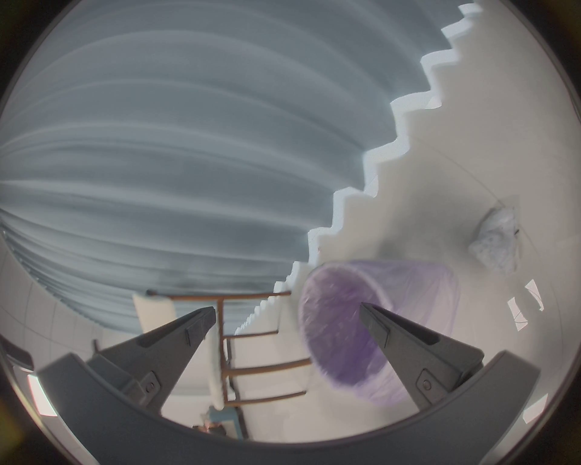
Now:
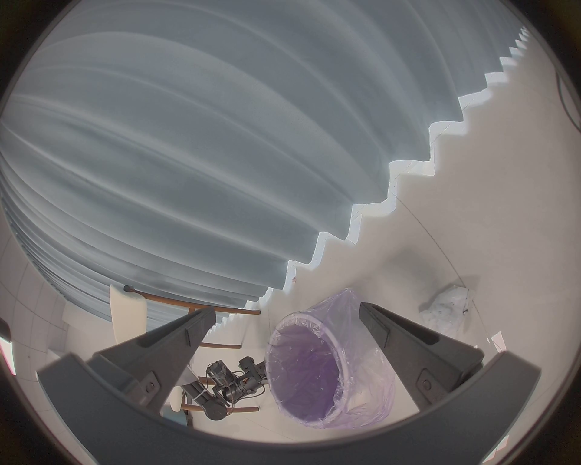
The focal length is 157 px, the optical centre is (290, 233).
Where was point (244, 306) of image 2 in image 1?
[273, 289]
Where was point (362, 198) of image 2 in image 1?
[372, 143]
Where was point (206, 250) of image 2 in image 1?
[222, 235]
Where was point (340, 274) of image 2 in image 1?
[368, 230]
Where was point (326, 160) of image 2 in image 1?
[325, 104]
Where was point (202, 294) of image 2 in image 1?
[228, 285]
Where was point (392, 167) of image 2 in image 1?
[395, 106]
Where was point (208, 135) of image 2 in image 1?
[195, 105]
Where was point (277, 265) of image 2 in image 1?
[298, 238]
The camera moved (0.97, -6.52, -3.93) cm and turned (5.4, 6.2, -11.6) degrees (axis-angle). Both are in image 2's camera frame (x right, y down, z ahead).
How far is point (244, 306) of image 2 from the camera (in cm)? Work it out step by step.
Same point in image 1: (273, 289)
Lens distortion: too large to triangulate
Depth by eye ≈ 95.9 cm
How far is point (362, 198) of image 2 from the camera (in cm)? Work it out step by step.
Same point in image 1: (372, 143)
Lens distortion: too large to triangulate
Depth by eye ≈ 49.0 cm
